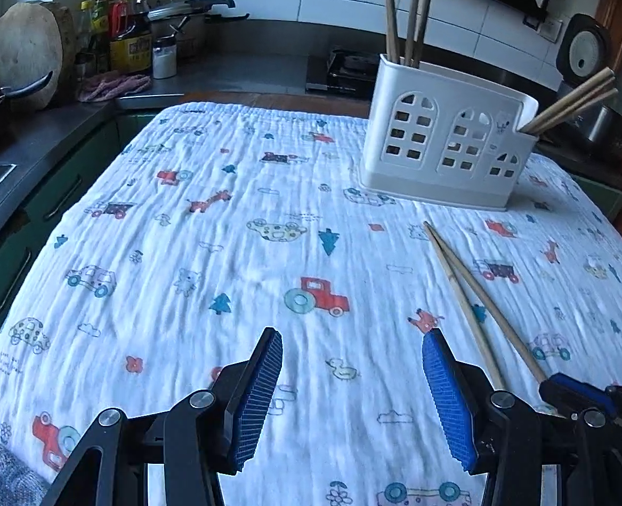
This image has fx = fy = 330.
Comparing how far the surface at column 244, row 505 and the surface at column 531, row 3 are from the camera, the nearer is the surface at column 244, row 505.
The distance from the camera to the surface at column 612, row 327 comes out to 230 millimetres.
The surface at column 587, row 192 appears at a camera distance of 723 millimetres.
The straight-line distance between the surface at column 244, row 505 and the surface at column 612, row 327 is 370 millimetres.
